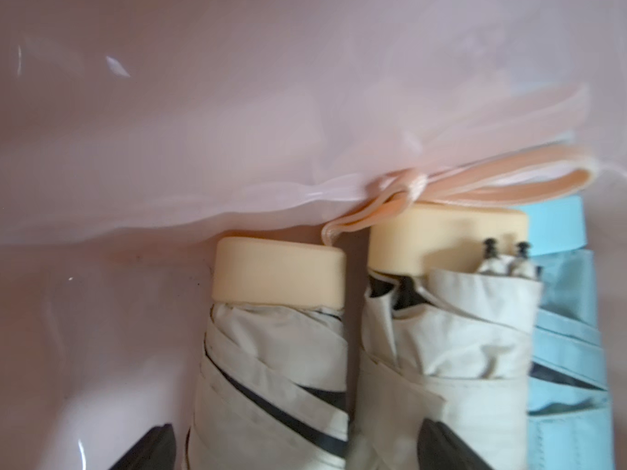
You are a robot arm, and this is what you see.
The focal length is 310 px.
Which edge of the pale teal umbrella at pixel (565, 383), left or right as the camera sees it, should a person grab to hold it at the end nearest the gripper? Answer in JSON.
Answer:
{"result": "left"}
To help someone find the cream umbrella at pixel (275, 374), should I tell them to look left of the pale teal umbrella at pixel (565, 383) in the image? Answer in JSON.
Answer:
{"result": "yes"}
